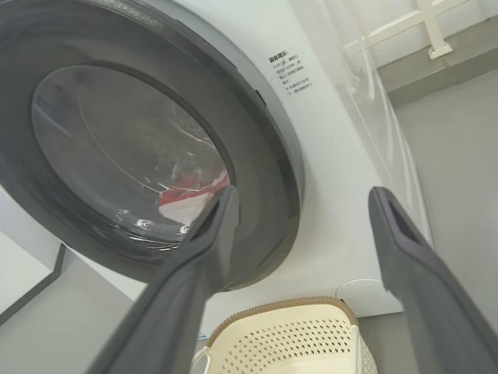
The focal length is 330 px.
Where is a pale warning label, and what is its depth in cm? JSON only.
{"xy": [288, 66], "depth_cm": 32.8}
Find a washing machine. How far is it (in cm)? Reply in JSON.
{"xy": [115, 41], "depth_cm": 30.8}
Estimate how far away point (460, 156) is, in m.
0.752
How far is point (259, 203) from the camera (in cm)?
38.2
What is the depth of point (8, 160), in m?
0.441
